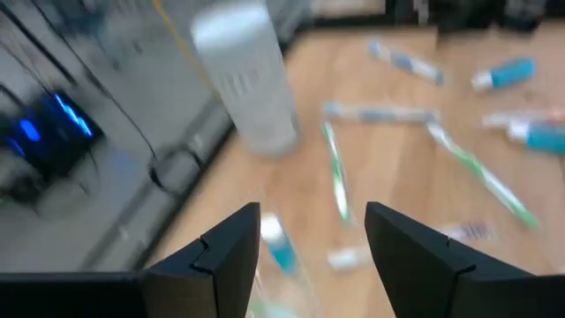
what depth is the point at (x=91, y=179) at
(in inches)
76.5 inches.

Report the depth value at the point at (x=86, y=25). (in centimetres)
281.3 centimetres.

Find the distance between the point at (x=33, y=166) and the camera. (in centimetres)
196.6 centimetres.

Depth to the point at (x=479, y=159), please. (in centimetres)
38.5 centimetres.

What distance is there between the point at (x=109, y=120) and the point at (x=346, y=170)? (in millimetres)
2521 millimetres.

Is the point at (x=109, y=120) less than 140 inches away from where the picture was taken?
Yep.

